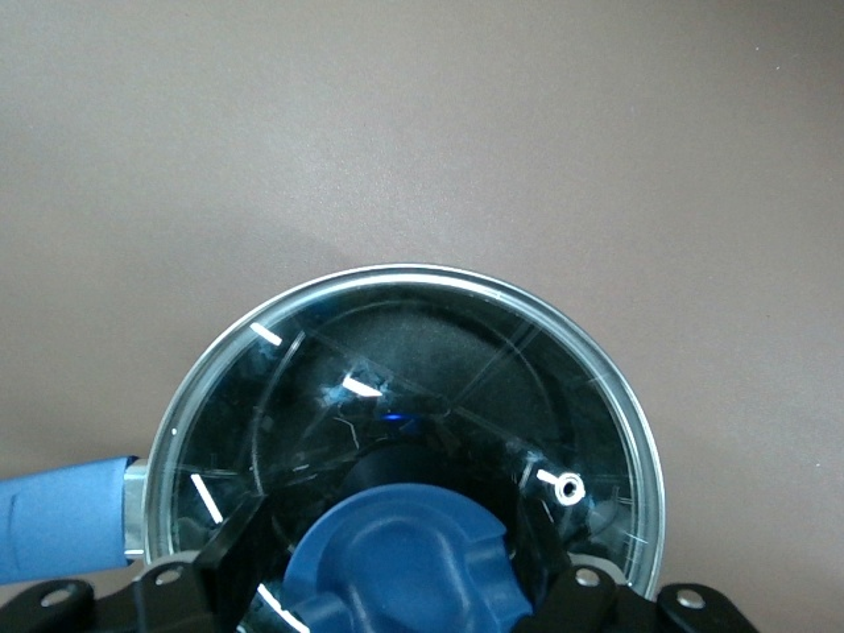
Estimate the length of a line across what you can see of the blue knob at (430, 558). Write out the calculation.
True span ≈ 5.5 cm
Endpoints: (290, 558), (508, 558)
Span in pixels = 508 − 290 = 218 px
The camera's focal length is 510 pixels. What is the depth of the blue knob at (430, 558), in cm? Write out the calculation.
Distance = focal length × true span / span in pixels = 510 × 5.5 / 218 = 12.9 cm
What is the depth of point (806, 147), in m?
0.252
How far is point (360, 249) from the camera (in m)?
0.248
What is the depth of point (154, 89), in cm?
23.9
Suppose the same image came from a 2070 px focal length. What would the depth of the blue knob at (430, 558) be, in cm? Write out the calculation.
Distance = focal length × true span / span in pixels = 2070 × 5.5 / 218 = 52.2 cm
